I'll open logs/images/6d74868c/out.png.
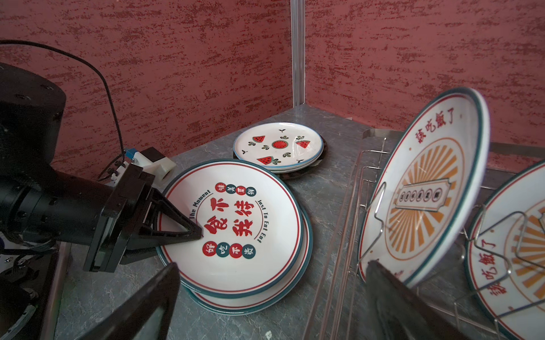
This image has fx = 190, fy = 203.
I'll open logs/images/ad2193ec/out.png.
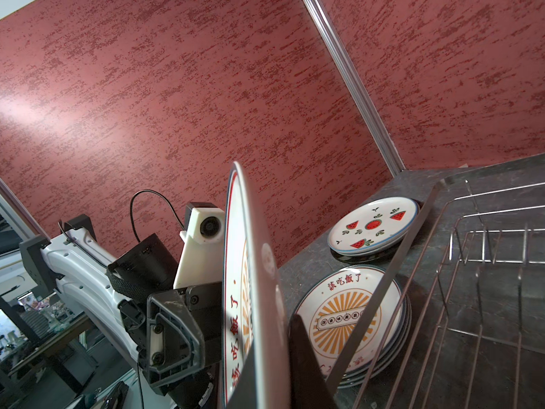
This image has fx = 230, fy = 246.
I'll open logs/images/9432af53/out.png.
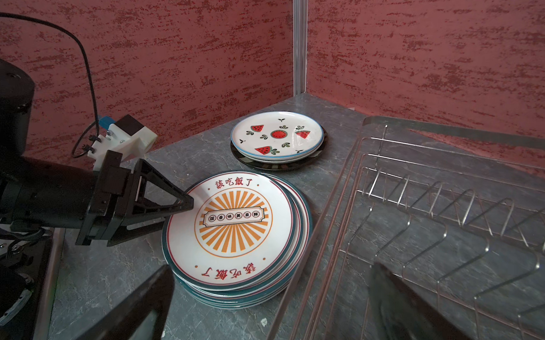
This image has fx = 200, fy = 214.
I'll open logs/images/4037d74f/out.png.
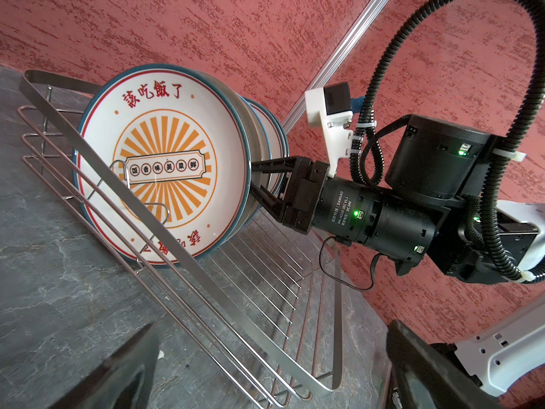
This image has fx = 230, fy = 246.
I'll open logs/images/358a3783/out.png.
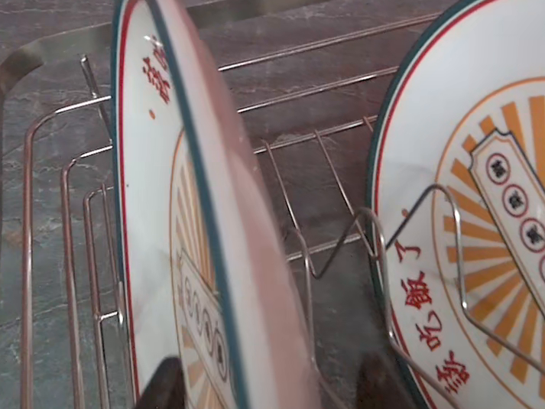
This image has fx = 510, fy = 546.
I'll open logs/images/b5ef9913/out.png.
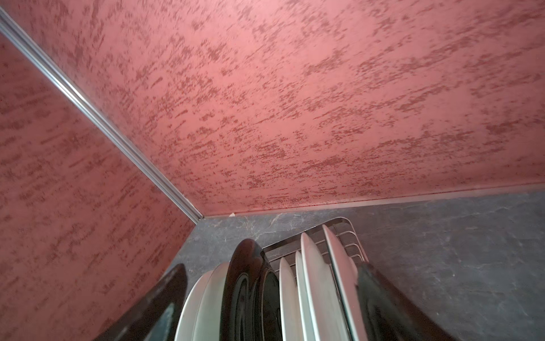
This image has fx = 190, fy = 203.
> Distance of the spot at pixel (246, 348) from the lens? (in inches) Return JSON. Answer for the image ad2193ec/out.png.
{"estimate_in": 5.9}
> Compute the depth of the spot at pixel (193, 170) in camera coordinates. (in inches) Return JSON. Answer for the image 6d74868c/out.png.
{"estimate_in": 11.9}
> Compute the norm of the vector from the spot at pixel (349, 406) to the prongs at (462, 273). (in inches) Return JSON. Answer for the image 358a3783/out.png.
{"estimate_in": 3.1}
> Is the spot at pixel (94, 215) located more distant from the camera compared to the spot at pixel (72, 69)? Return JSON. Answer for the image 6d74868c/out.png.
{"estimate": false}
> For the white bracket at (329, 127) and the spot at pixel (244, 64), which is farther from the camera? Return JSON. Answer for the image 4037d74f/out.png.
{"estimate": "spot at pixel (244, 64)"}
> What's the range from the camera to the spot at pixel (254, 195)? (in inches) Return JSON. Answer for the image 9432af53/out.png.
{"estimate_in": 12.6}
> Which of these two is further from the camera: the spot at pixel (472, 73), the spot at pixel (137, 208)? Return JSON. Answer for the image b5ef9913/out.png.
{"estimate": "spot at pixel (137, 208)"}
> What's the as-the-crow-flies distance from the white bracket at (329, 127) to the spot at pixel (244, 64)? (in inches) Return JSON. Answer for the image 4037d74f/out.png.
{"estimate_in": 20.0}
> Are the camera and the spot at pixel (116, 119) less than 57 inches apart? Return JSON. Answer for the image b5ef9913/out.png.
{"estimate": true}
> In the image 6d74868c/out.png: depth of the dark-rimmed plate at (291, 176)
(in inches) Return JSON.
{"estimate_in": 14.9}
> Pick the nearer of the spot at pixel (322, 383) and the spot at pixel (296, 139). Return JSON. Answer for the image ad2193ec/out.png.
{"estimate": "spot at pixel (322, 383)"}
